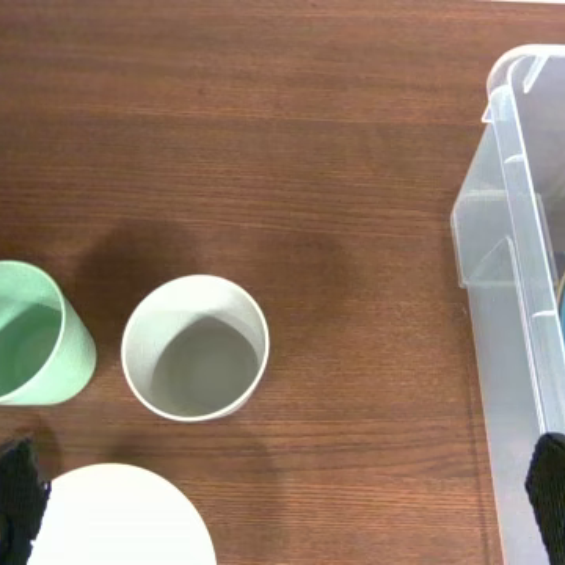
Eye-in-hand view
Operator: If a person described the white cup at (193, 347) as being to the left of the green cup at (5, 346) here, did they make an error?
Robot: yes
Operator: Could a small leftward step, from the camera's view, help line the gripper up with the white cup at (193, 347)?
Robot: yes
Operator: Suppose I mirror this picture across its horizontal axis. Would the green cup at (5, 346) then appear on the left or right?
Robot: left
